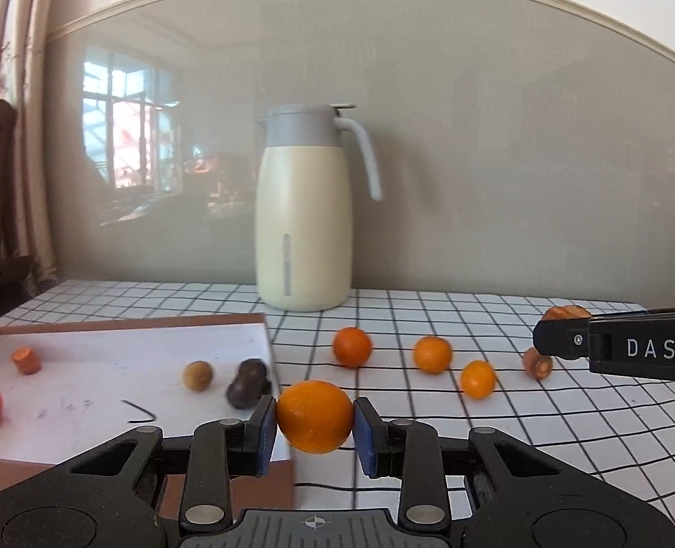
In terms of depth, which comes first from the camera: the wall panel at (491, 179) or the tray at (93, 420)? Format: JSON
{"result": "tray"}
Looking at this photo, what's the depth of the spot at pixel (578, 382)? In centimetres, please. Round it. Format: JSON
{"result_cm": 33}
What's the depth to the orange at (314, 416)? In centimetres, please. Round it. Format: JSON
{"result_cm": 13}
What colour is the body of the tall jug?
The body of the jug is cream.
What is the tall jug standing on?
The table with the checkered surface
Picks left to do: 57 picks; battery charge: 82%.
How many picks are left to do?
57 picks
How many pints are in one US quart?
Two pints
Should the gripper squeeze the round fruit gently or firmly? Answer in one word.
Gently
